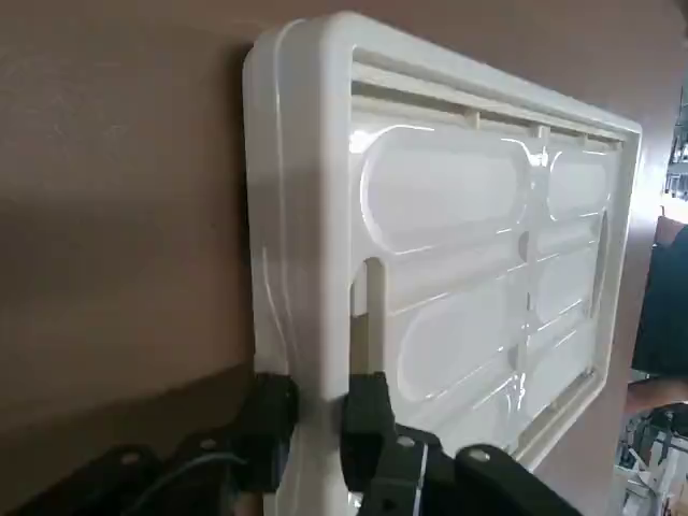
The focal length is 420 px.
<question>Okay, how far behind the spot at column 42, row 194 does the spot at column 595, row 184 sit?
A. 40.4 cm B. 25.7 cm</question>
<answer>B.</answer>
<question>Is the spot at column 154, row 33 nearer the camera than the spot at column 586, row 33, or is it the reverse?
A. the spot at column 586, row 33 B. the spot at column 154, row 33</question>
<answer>B.</answer>
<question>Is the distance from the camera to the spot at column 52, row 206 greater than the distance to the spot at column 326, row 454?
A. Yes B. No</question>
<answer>B.</answer>
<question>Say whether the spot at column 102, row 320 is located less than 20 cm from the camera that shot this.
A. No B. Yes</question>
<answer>B.</answer>
